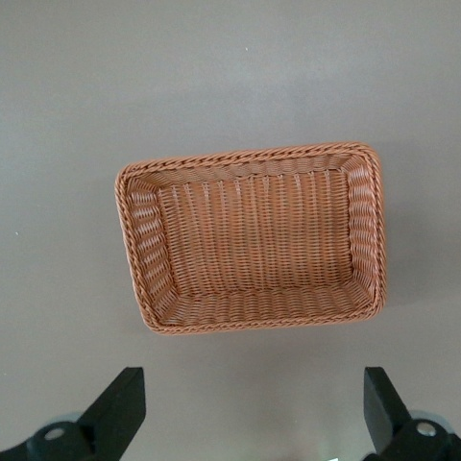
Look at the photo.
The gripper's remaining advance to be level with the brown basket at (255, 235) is 38.5 cm.
